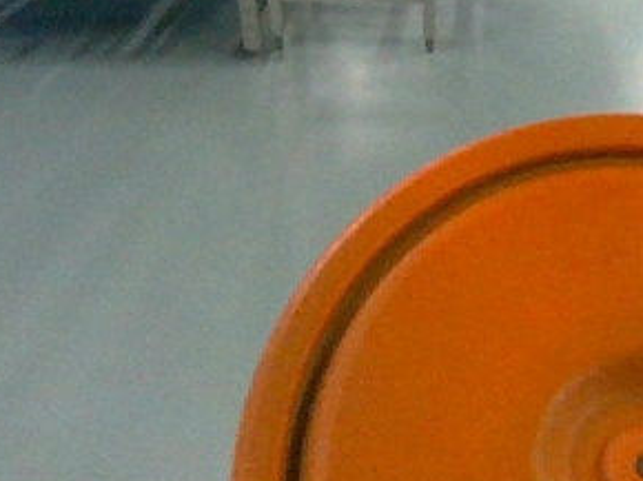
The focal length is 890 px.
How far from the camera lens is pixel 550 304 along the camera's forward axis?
0.248ft

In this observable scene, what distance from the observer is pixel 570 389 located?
7.6 centimetres

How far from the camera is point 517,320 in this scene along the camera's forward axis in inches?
2.99

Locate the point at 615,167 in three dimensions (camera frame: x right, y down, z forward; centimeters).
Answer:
(2.5, -0.6, 7.2)

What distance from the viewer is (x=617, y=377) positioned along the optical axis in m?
0.075

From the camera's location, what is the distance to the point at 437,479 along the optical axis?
75 mm

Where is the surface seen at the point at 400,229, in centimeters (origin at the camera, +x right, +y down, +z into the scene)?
(0.7, -0.1, 7.6)

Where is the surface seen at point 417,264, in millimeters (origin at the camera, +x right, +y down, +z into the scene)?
(8, 2, 76)

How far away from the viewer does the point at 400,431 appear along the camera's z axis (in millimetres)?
76

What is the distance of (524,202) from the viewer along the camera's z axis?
0.075 metres

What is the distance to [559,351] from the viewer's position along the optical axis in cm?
7.6

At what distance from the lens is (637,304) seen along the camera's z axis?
7.4cm

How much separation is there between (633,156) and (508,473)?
29mm
